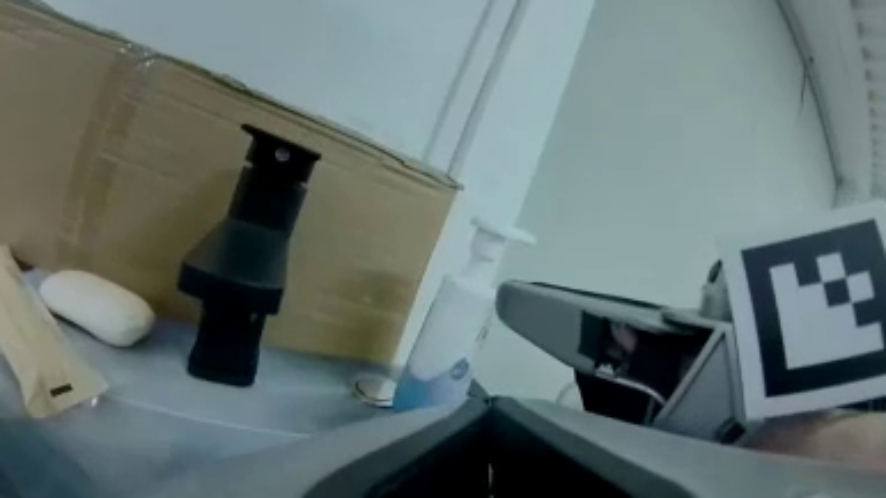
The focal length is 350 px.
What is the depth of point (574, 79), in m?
0.679
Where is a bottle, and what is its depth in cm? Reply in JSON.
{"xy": [441, 359], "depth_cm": 23.8}
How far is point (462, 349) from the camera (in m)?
0.241
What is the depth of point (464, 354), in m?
0.242
